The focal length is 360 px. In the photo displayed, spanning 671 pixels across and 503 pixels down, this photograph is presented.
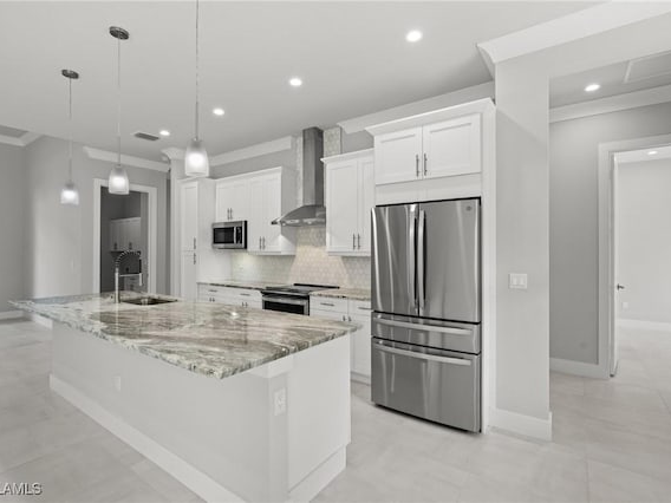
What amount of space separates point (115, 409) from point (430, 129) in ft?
10.7

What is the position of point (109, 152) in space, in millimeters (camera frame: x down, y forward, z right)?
(-1649, 6033, -3777)

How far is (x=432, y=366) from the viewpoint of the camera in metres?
2.82

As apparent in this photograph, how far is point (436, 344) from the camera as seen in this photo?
280 centimetres

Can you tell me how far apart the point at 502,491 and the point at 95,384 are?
3.05 meters

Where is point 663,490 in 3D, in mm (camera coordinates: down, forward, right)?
(1354, 2025, 1856)

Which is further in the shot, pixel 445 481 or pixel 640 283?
pixel 640 283

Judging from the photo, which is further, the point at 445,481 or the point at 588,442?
the point at 588,442

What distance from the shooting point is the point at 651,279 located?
5.96 m

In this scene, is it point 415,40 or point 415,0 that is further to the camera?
point 415,40

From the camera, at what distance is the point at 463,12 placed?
2429mm

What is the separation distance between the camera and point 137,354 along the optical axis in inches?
98.6

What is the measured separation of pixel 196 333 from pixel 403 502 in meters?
1.44

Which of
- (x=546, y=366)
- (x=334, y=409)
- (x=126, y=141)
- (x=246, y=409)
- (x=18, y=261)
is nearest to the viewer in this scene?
(x=246, y=409)

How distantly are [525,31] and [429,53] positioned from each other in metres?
0.69

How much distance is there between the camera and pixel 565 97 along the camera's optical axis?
367cm

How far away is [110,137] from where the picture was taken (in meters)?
5.22

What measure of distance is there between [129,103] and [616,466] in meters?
5.30

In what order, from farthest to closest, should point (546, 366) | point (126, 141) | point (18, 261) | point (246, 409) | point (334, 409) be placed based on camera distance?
point (18, 261) → point (126, 141) → point (546, 366) → point (334, 409) → point (246, 409)

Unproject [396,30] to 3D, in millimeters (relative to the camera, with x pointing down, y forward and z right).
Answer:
(-1622, 2629, 445)

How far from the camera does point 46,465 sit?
228 centimetres

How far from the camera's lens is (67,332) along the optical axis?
332cm

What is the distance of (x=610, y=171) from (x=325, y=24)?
3.28m
